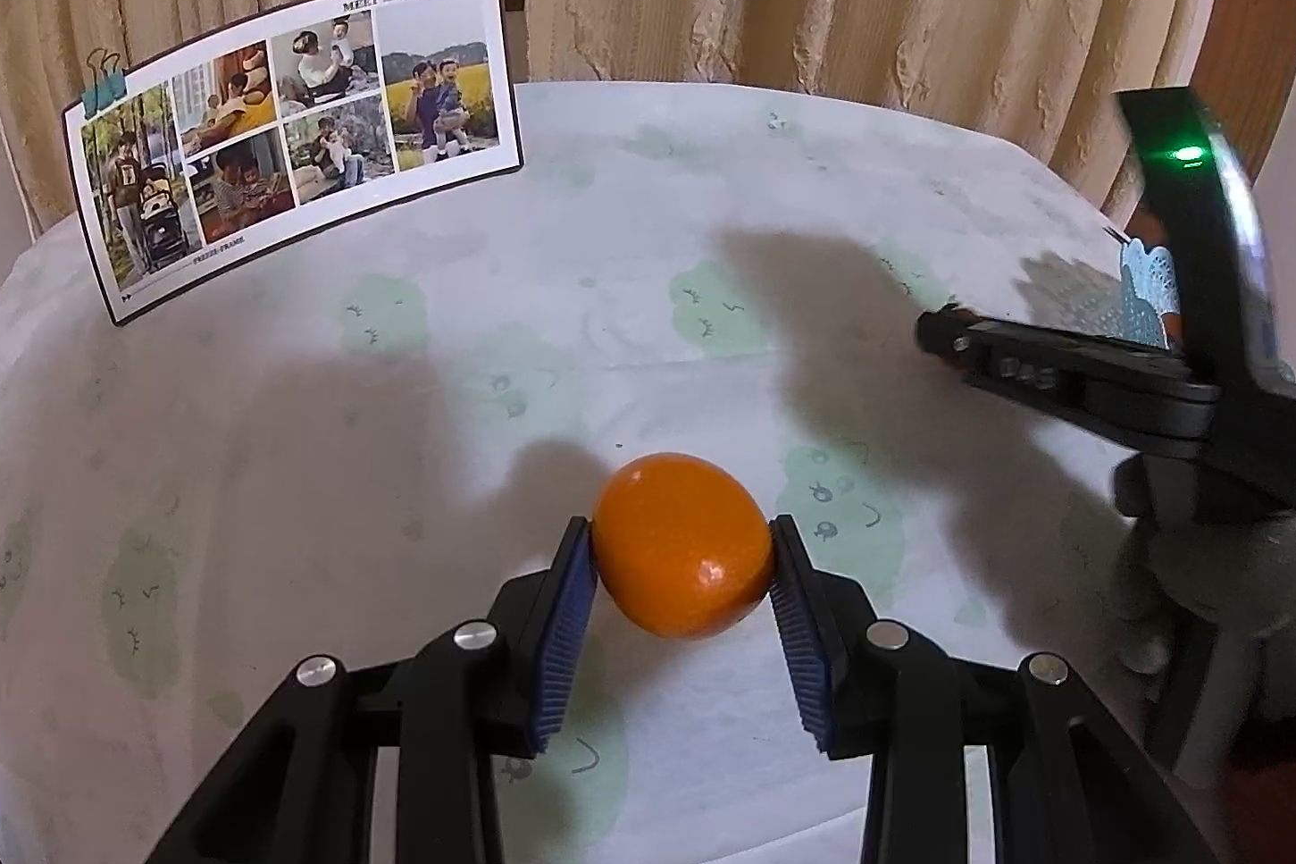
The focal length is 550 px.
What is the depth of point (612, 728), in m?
0.124
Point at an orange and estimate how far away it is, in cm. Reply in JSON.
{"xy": [679, 532], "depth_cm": 10.3}
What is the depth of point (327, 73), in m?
0.224
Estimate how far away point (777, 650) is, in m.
0.144
